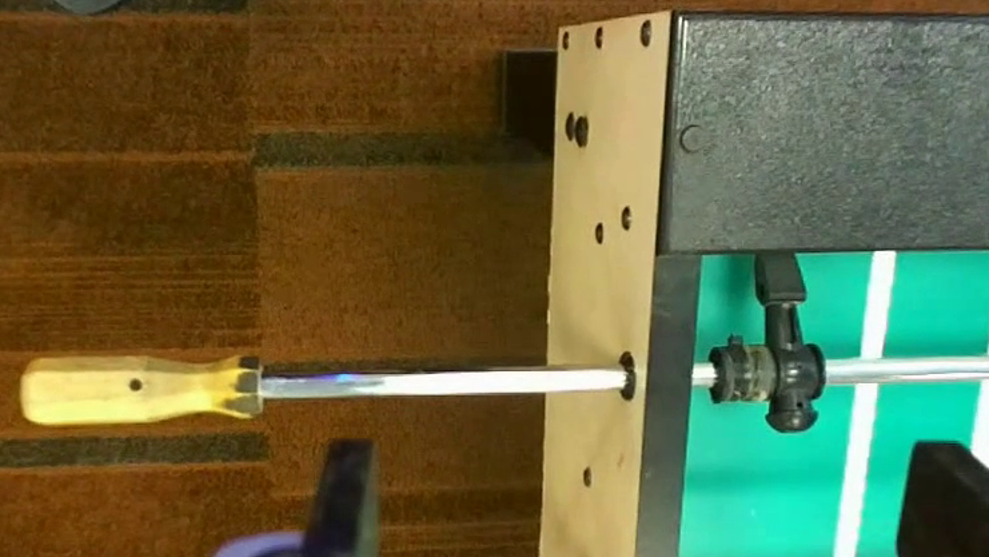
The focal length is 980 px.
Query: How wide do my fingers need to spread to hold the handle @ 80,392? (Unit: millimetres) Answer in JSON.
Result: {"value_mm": 37}
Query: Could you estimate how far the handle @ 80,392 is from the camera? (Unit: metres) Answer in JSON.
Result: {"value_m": 0.546}
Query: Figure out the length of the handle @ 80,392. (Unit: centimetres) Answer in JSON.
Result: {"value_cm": 13.0}
